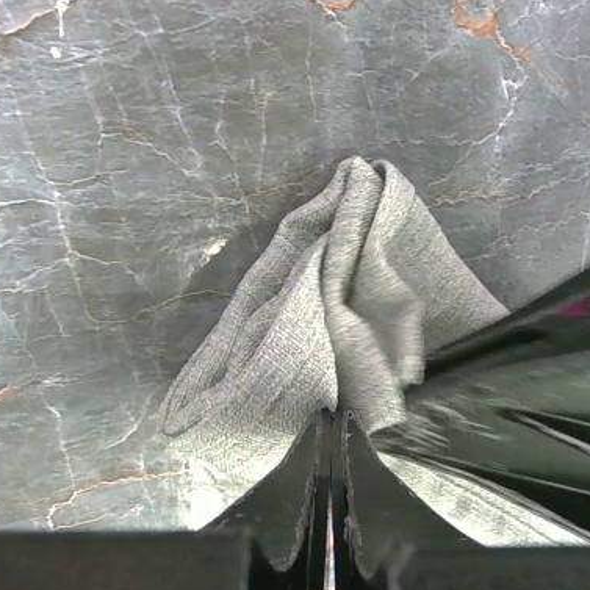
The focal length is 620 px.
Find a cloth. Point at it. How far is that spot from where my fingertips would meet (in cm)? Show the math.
Where the fingertips would meet: at (332, 426), depth ~ 14.9 cm
Cloth: at (359, 285), depth ~ 16.0 cm
Ahead = object depth - fingertip depth = 16.0 - 14.9 = 1.1 cm
Right of the fingertips ~ 0.7 cm
Down from the fingertips ~ -3.5 cm
Distance = sqrt(ahead**2 + right**2 + down**2) = sqrt(1.1**2 + 0.7**2 + (-3.5)**2) = 3.7 cm
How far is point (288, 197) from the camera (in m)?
0.169
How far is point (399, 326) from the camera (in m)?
0.160
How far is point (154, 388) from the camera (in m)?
0.166
